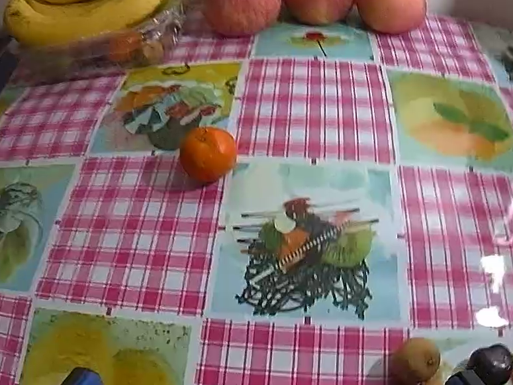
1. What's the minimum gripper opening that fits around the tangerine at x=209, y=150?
roughly 38 mm
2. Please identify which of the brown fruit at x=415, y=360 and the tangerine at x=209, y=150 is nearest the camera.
the brown fruit
